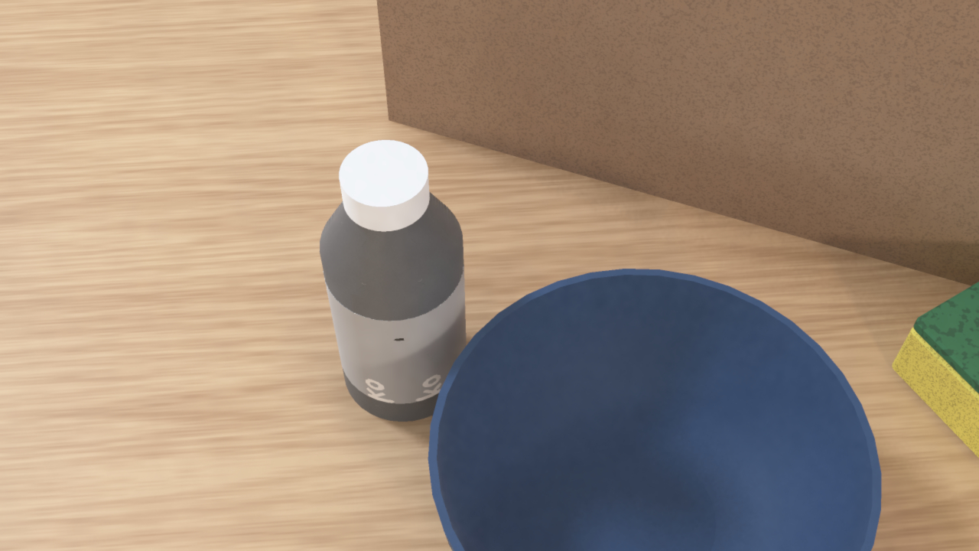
Prompt: When you look at this picture and think about how far things are from the camera, which would you say is nearer, the bottle at (394,282) or the spot at pixel (707,366)?
Response: the bottle at (394,282)

Prompt: When you look at this picture and think about how far things are from the camera, which would you say is nearer, the spot at pixel (804,363) or the spot at pixel (311,298)?
Response: the spot at pixel (804,363)

Prompt: If I'm looking through this camera, how far away is the spot at pixel (602,495)? Round it.
Response: 0.44 meters

Prompt: How far is the spot at pixel (684,329) from the bottle at (394,282)? Round it.
Response: 0.13 meters

Prompt: What depth does the camera see the spot at pixel (950,358) at? Round it.
Response: 0.44 meters

